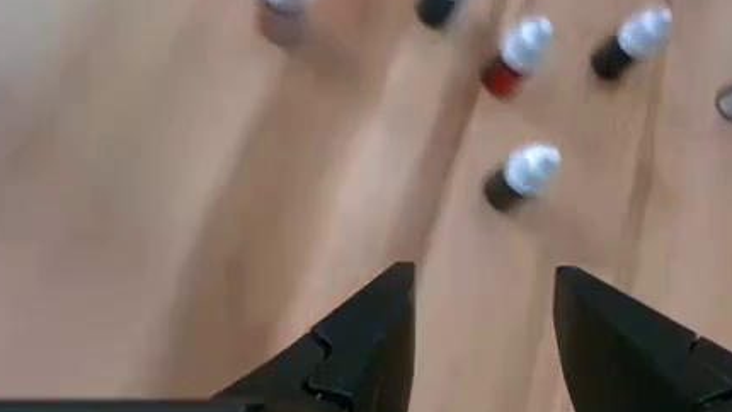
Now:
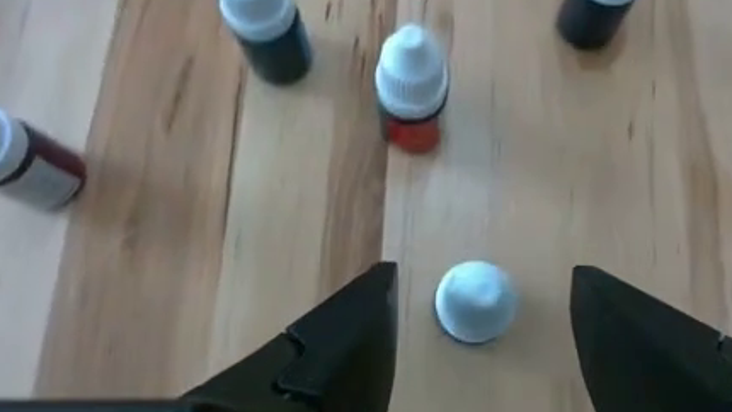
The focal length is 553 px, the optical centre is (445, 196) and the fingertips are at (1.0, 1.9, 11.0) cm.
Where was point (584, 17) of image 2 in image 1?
[610, 58]
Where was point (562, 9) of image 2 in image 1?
[598, 49]
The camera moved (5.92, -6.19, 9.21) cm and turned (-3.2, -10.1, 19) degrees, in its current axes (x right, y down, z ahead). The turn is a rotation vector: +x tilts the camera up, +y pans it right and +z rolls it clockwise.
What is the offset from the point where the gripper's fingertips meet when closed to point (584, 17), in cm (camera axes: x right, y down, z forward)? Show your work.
Match in image 1: (610, 58)
Lens distortion: small
Without the rotation = (610, 58) rotated by (3.2, 10.1, -19) degrees = (660, -52)
Shift in x = 660 - 584 = 76 px
Pixels from centre = 660 - 445 = 215 px
Depth = (focal length * move right - pixels from centre * move ahead) / shift = (553 * 5.92 - 215 * 9.21) / 76 = (3273.76 - 1980.15) / 76 = 1293.61 / 76 = 17.0 cm
Right of the camera = (x - centre x) * depth / focal length = (584 - 445) * 17.0 / 553 = 4.3 cm
Down from the camera = (y - centre y) * depth / focal length = (17 - 196) * 17.0 / 553 = -5.5 cm
Offset = (right, down, depth) - fingertips = (4.3, -5.5, 17.0) - (1.0, 1.9, 11.0) = (3.3, -7.4, 6.0) cm
Between the fingers? no
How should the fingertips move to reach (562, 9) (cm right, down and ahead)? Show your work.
Match in image 1: (598, 49)
Lens distortion: small
Without the rotation = (598, 49) rotated by (3.2, 10.1, -19) degrees = (644, -56)
Shift in x = 644 - 562 = 82 px
Pixels from centre = 644 - 445 = 199 px
Depth = (focal length * move right - pixels from centre * move ahead) / shift = (553 * 5.92 - 199 * 9.21) / 82 = (3273.76 - 1832.79) / 82 = 1440.97 / 82 = 17.6 cm
Right of the camera = (x - centre x) * depth / focal length = (562 - 445) * 17.6 / 553 = 3.7 cm
Down from the camera = (y - centre y) * depth / focal length = (9 - 196) * 17.6 / 553 = -6.0 cm
Offset = (right, down, depth) - fingertips = (3.7, -6.0, 17.6) - (1.0, 1.9, 11.0) = (2.7, -7.9, 6.6) cm
Between the fingers? no
